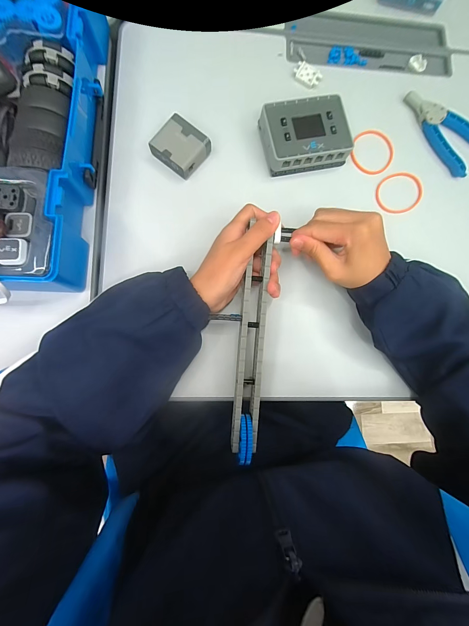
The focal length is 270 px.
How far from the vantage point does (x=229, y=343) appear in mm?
322

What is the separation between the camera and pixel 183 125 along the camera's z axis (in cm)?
32.1

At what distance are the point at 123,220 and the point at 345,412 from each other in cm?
45.0

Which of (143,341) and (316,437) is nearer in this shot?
(143,341)

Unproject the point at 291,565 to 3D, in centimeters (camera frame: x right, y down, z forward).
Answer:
(3.0, 13.4, 14.4)

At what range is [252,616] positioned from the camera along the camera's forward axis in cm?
12.4

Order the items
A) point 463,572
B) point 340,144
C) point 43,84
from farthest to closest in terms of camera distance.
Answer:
point 340,144, point 43,84, point 463,572

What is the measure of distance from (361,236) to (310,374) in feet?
0.539

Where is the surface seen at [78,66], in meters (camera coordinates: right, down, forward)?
(-0.160, -0.253, 0.278)

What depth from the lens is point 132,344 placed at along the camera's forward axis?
255mm

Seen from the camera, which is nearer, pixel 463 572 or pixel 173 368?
pixel 463 572

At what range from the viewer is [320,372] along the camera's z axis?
12.85 inches

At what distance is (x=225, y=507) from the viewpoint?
0.213 m

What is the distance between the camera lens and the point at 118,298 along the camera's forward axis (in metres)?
0.288

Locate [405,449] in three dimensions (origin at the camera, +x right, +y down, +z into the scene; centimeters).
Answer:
(57.6, 45.9, 91.3)

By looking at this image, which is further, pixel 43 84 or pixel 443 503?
pixel 43 84

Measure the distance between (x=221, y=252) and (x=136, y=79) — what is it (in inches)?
11.06

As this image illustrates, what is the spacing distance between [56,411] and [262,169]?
35.0 centimetres

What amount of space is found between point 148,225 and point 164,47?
0.245m

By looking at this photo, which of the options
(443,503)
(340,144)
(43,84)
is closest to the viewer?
(443,503)

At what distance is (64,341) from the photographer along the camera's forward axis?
0.256 metres

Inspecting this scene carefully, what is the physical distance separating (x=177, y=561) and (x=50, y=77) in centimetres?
42.9

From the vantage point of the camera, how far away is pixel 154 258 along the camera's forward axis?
1.081ft
